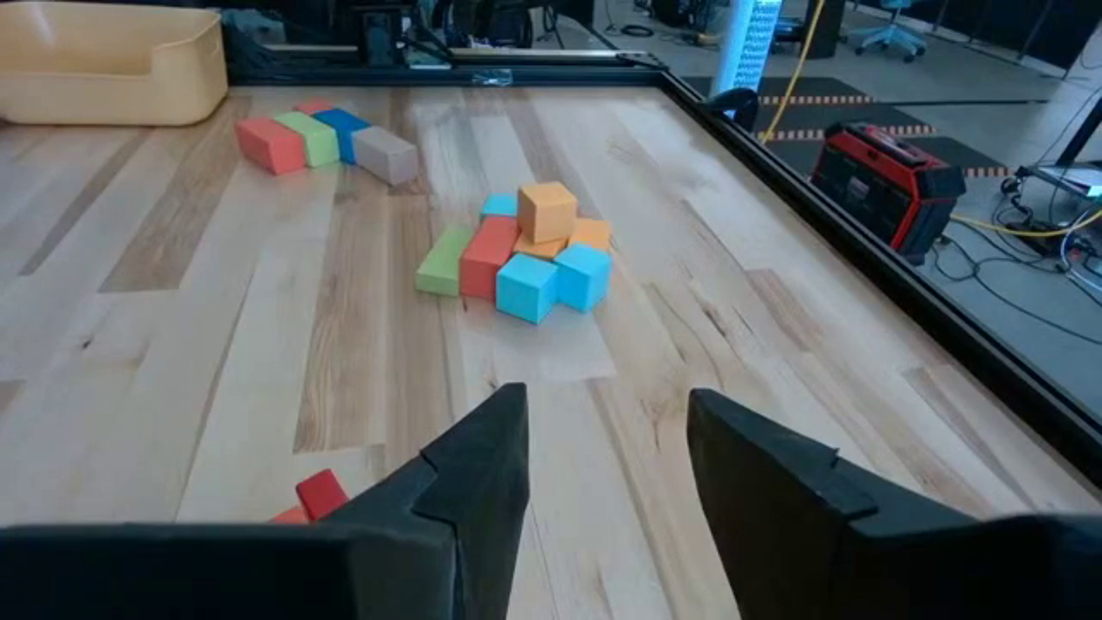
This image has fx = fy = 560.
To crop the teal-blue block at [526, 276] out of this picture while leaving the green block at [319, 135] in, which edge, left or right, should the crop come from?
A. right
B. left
A. right

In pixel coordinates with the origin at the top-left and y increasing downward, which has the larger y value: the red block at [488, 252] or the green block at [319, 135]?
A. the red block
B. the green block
A. the red block

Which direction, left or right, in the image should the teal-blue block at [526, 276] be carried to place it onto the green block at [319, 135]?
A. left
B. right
A. left

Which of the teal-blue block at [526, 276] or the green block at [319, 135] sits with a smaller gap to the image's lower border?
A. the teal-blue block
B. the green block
A. the teal-blue block

